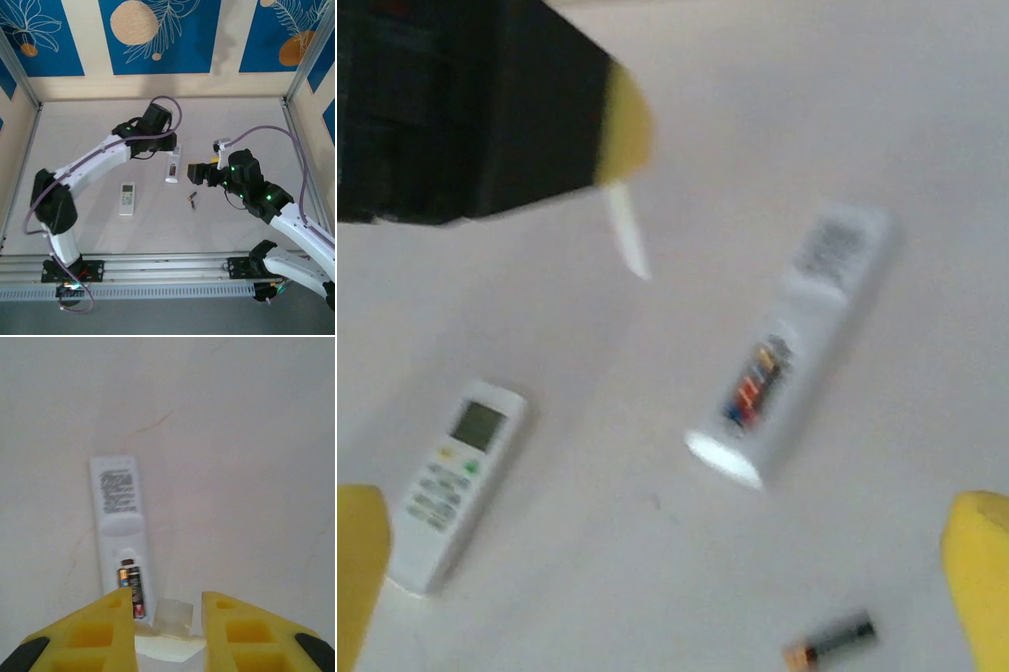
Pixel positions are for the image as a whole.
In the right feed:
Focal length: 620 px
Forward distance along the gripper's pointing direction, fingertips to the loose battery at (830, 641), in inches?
Approx. 4.2 in.

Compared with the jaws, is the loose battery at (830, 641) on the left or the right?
Right.

